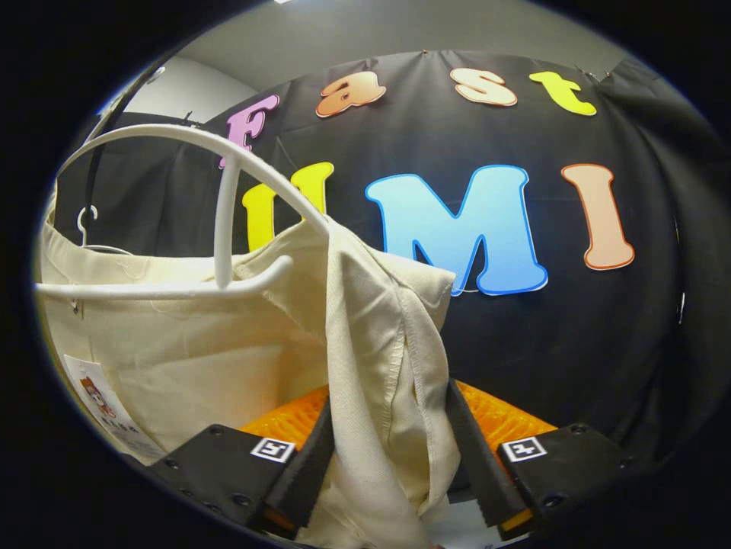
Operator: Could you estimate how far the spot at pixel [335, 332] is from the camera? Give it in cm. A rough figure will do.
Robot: I'd estimate 10 cm.
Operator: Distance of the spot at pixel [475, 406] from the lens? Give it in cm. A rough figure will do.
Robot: Estimated at 9 cm.
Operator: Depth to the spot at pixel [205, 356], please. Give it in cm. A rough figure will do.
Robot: 10 cm.
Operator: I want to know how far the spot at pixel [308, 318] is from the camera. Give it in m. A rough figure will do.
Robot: 0.11 m from the camera.
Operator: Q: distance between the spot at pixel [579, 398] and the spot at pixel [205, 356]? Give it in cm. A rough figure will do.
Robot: They're about 82 cm apart.
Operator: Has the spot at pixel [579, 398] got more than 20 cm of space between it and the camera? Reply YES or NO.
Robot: YES.
